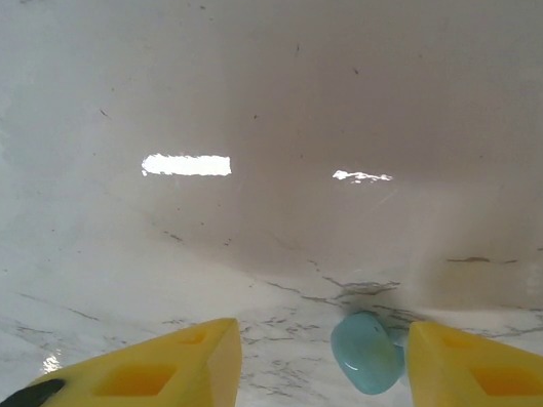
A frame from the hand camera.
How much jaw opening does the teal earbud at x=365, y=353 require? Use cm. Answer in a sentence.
The estimated width of the teal earbud at x=365, y=353 is 2.1 cm.
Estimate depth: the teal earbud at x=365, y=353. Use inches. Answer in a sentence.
Seen from the camera, the teal earbud at x=365, y=353 lies at a depth of 3.9 in.
